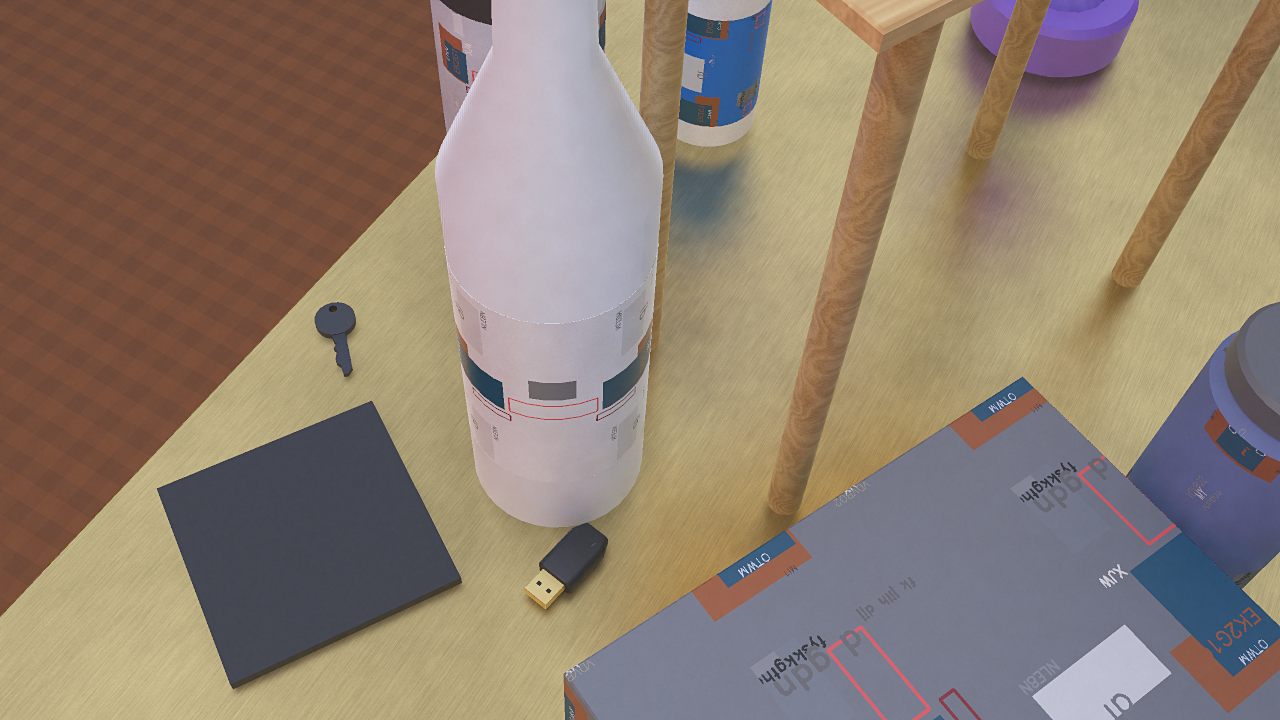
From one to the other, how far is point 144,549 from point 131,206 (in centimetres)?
129.5

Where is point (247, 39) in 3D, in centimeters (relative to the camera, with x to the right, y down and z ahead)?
(-59.2, -48.3, 190.5)

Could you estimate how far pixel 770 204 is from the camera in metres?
0.67

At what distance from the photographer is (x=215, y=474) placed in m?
0.56

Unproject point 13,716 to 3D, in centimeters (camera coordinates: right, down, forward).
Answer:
(-24.6, 14.0, 49.7)

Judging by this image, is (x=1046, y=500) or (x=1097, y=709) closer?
(x=1097, y=709)

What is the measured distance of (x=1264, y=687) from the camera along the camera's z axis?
454mm

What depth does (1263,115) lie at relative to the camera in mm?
718

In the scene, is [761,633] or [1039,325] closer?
[761,633]

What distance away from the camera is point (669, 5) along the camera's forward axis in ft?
1.43

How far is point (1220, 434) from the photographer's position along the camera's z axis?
46.1cm

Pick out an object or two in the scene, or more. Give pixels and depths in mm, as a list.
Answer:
- plug (567,564): 532 mm
- tile (305,542): 538 mm

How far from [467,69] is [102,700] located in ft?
0.97

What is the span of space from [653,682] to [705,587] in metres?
0.04

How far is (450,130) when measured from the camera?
0.41 metres

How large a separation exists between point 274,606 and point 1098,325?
0.41m

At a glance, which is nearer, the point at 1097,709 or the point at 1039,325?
the point at 1097,709

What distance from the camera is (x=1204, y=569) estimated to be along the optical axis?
0.48 m
